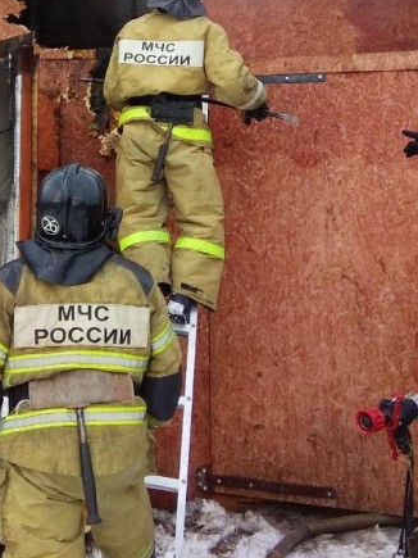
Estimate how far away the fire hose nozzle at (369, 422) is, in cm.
277.5
